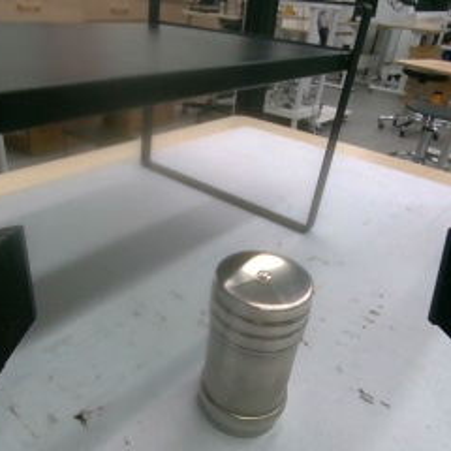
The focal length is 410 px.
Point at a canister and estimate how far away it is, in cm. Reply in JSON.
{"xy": [254, 341], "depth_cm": 15.8}
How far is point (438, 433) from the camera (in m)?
0.20
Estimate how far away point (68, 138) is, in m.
2.21
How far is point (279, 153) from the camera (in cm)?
54.9
